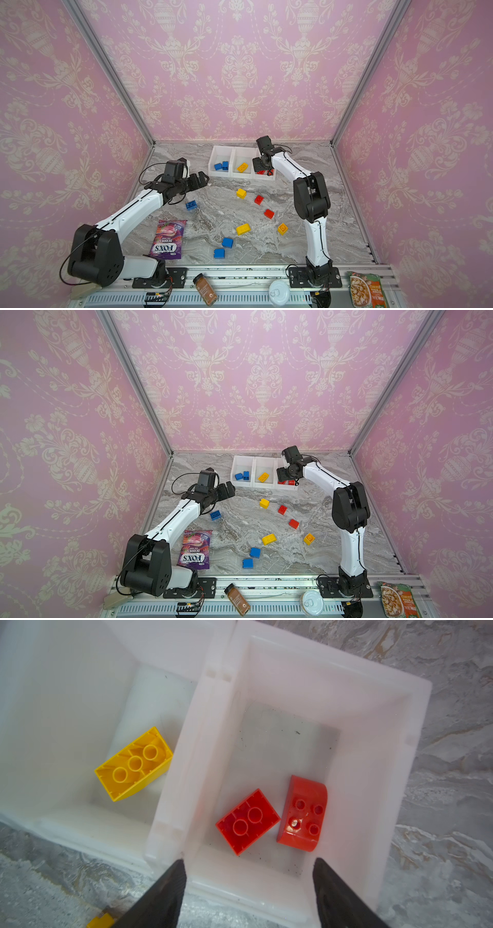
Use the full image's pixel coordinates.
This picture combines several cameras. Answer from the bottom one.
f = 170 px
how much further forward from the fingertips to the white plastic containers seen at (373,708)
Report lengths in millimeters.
The white plastic containers seen at (373,708): 64 mm.

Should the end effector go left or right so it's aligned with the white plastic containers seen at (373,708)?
Hmm, right.

